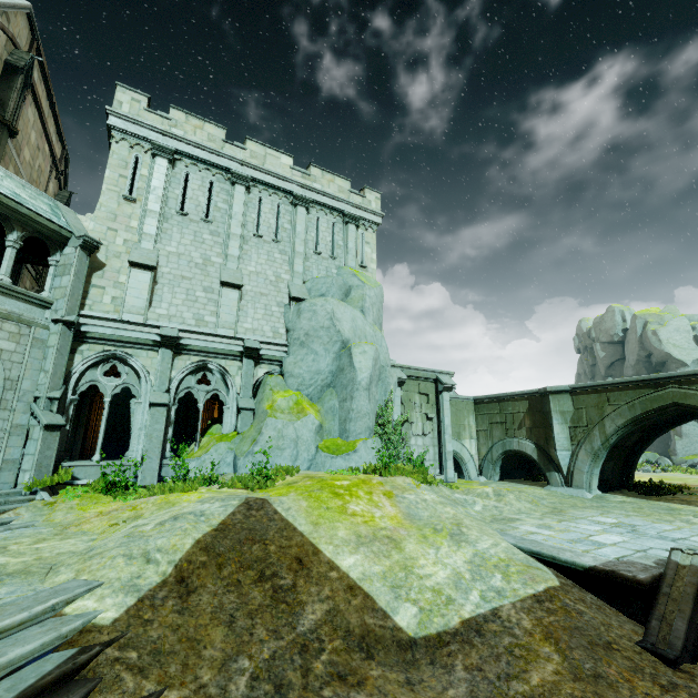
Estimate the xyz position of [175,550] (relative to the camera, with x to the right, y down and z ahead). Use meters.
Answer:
(-3.12, 3.63, 6.40)

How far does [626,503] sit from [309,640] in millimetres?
14788

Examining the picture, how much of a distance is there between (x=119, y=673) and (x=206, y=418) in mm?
16196

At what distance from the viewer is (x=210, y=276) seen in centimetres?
1567

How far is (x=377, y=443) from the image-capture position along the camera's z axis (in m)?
14.8

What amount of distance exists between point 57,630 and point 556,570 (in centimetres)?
862

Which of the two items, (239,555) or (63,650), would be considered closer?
(63,650)

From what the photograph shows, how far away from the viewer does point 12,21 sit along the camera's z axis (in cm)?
1490

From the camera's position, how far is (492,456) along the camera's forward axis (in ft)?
66.4

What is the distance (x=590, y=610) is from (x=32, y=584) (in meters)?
9.28

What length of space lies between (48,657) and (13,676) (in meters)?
0.35

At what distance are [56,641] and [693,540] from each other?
12829 mm

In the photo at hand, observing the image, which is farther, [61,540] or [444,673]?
[61,540]

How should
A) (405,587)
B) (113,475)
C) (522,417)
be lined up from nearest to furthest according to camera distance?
(405,587) < (113,475) < (522,417)

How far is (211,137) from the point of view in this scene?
1714 centimetres

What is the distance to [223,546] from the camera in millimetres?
6808

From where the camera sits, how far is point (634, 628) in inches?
234

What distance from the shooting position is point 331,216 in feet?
65.6

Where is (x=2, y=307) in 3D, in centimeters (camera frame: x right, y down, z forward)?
(-1051, -125, 1077)

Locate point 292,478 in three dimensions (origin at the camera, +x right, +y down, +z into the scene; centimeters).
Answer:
(-184, 419, 1151)

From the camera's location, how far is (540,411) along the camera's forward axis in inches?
719

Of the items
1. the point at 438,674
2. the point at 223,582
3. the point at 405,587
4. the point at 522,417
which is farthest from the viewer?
the point at 522,417

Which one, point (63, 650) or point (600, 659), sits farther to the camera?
point (600, 659)
